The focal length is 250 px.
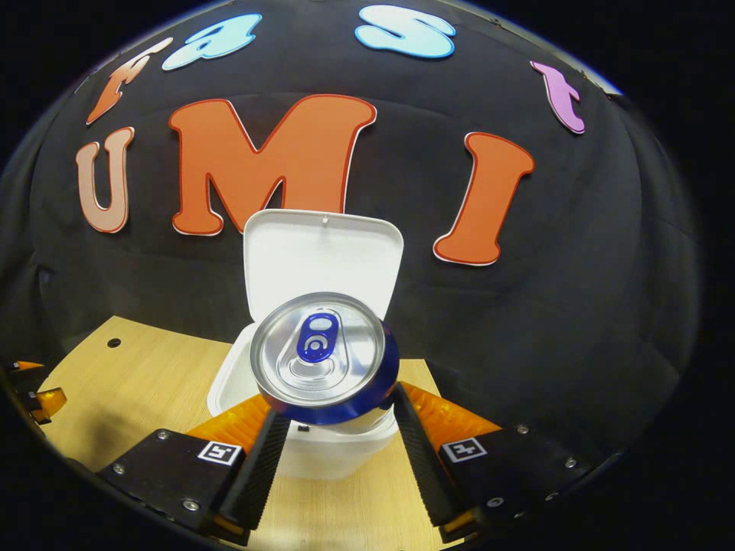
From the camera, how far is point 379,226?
0.258 metres

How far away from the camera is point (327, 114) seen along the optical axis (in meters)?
0.279

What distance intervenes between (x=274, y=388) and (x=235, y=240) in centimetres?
37.4

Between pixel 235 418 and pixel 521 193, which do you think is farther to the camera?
pixel 521 193

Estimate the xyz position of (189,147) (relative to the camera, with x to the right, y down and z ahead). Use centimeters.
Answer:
(-27.6, -24.2, 26.3)

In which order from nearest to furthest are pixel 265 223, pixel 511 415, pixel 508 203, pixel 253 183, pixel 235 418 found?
pixel 235 418 → pixel 265 223 → pixel 253 183 → pixel 508 203 → pixel 511 415

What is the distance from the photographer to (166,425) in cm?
24.7

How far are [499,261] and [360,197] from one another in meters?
0.315

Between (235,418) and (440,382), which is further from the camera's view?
(440,382)

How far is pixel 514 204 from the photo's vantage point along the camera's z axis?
0.384m

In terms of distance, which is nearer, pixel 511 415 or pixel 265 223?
pixel 265 223

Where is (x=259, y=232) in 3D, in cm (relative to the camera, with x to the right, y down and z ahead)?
(-11.8, -5.5, 24.7)

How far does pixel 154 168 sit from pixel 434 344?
758mm

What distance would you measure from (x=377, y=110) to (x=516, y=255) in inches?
16.05

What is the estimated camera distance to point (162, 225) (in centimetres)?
33.6

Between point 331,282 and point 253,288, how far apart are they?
99 millimetres

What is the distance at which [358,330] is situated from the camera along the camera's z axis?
0.098 m

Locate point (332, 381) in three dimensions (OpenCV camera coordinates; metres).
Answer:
(-0.012, 0.046, 0.086)

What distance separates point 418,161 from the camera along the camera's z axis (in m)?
0.338

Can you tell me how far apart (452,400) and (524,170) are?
2.227 feet

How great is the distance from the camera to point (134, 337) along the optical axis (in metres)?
0.411

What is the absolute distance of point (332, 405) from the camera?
0.262 ft

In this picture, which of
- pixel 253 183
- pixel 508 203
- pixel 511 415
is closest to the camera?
pixel 253 183
